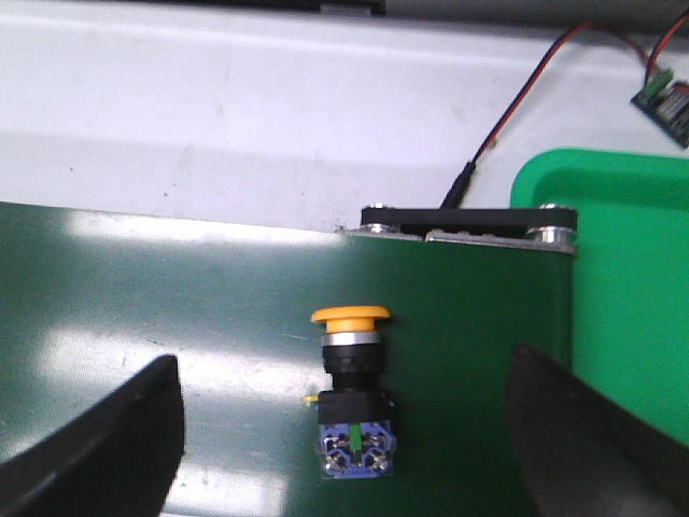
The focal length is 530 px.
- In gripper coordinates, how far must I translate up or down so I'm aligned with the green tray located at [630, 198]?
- down 0.020 m
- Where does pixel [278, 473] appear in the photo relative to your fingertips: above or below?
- below
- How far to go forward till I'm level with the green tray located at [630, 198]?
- 0.233 m
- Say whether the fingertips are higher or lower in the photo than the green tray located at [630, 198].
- lower
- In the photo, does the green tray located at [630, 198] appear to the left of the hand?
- no
